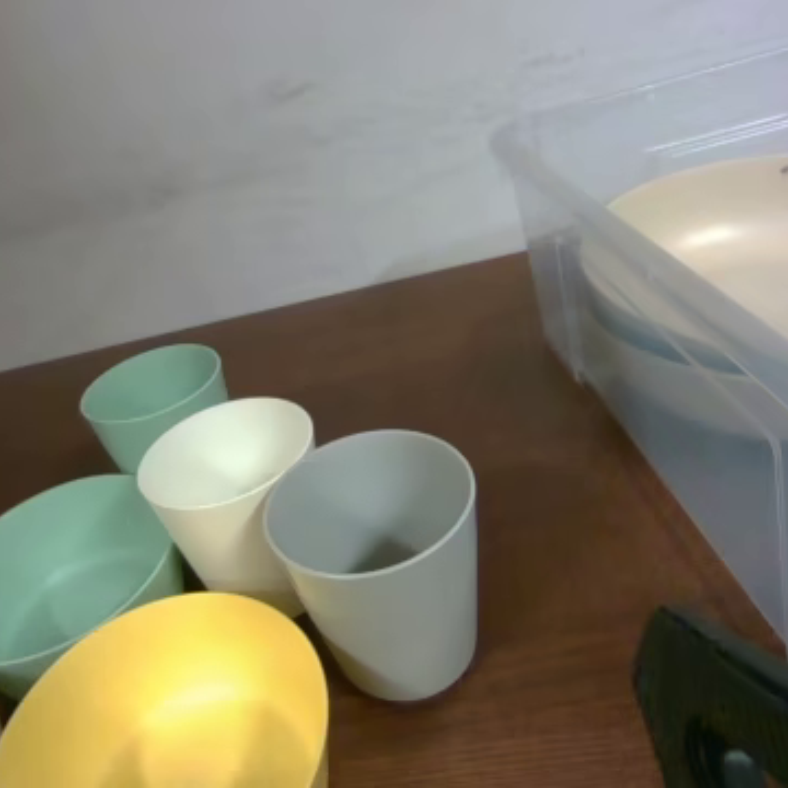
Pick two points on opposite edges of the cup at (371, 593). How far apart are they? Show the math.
Real size ≈ 9.8 cm
Edges: (371, 432), (371, 692)
Size in pixels = 692 - 432 = 260 px
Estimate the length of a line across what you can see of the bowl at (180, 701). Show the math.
Real size ≈ 10.8 cm
Edges: (33, 690), (325, 690)
Size in pixels = 325 - 33 = 292 px
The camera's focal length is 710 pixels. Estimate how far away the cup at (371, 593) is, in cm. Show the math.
Distance = focal length × real size / size in pixels = 710 × 9.8 / 260 = 26.8 cm
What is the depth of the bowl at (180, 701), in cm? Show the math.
Distance = focal length × real size / size in pixels = 710 × 10.8 / 292 = 26.3 cm
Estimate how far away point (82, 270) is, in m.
0.63
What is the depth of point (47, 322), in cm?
65.4
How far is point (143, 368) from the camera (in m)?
0.40
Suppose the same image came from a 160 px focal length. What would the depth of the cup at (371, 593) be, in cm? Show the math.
Distance = focal length × real size / size in pixels = 160 × 9.8 / 260 = 6.0 cm
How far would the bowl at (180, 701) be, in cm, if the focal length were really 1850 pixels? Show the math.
Distance = focal length × real size / size in pixels = 1850 × 10.8 / 292 = 68.4 cm
